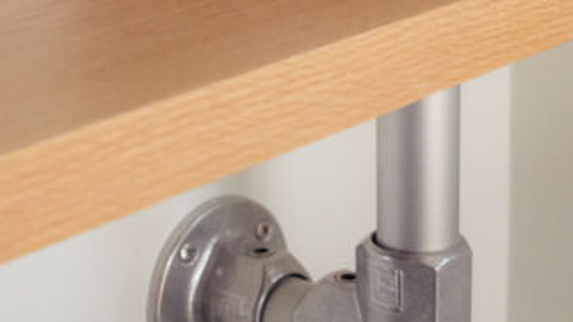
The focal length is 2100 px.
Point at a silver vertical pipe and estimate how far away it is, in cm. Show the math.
Location: (419, 175)
Endpoints: (411, 249), (431, 95)
Apparent size = √((431 − 411)² + (249 − 95)²) = 155 px
Real size ≈ 5.5 cm
Depth = focal length × real size ÷ apparent size = 2100 × 5.5 ÷ 155 = 74.5 cm
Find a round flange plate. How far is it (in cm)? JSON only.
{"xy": [189, 280], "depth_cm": 78.3}
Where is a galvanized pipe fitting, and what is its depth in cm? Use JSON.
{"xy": [338, 310], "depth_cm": 76.1}
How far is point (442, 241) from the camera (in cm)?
74.4
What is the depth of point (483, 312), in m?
0.96
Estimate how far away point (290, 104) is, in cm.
56.3
